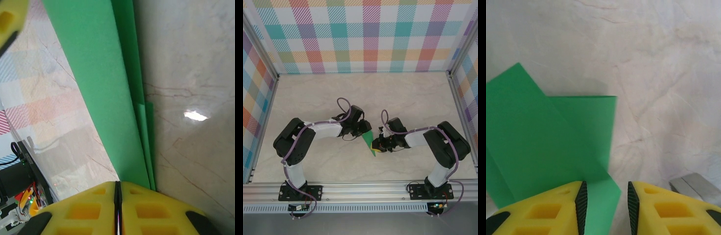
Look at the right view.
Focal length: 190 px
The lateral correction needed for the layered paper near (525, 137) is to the left.
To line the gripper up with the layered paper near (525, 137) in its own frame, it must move 2.9 cm up.
